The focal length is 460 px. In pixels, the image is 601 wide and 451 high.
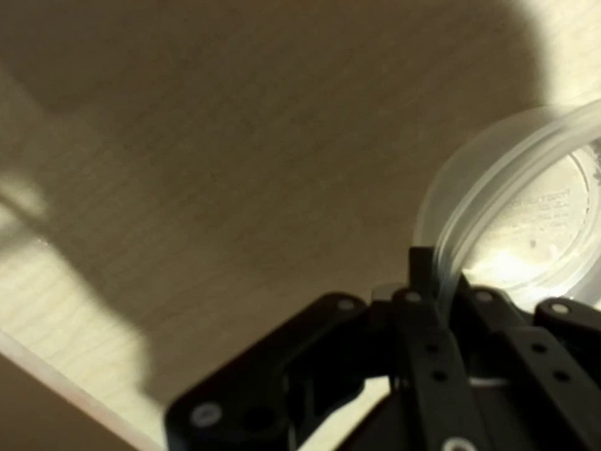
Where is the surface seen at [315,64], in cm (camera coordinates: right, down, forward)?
(0.6, -6.5, 18.7)

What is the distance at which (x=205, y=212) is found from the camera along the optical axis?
0.22 m

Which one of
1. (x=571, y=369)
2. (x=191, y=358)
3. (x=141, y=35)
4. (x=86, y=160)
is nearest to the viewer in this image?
(x=571, y=369)

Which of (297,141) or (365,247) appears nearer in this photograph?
(297,141)

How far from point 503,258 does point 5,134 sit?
0.23 m

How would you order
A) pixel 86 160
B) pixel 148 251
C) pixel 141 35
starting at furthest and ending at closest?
pixel 148 251, pixel 86 160, pixel 141 35

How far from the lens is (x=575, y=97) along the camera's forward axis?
19.1 centimetres

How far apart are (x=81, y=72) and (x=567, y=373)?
194 millimetres

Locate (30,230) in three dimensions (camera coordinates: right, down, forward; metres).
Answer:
(-0.123, 0.002, 0.223)

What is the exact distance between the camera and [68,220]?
220mm

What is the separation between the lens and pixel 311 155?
0.672 feet

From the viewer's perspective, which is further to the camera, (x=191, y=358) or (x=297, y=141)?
(x=191, y=358)

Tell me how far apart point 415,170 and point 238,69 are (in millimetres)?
88

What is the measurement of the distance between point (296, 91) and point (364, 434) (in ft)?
0.47

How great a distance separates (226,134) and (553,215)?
0.16 m

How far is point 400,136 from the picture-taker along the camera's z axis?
0.20 m

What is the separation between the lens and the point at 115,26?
7.15 inches

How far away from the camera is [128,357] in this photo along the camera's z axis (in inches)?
10.27

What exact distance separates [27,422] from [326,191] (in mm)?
227

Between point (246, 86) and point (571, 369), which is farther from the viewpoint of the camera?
point (246, 86)

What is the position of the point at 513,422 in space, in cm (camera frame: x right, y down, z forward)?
(4.0, 3.7, 8.2)

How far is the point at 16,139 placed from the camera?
0.20m

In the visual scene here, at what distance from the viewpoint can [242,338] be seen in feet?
0.84
